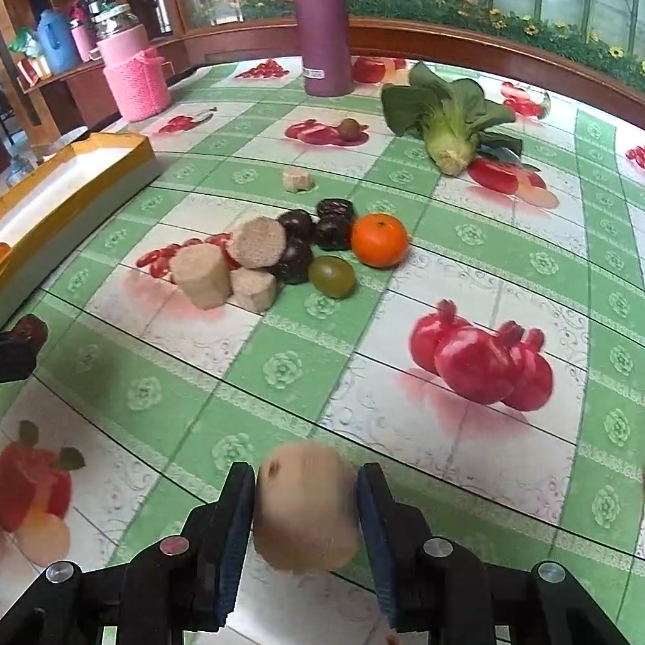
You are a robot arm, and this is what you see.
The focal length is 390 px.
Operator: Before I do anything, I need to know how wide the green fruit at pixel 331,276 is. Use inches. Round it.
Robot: roughly 1 inch
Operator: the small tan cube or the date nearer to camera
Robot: The date is closer to the camera.
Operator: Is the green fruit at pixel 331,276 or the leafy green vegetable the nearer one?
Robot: Looks like the green fruit.
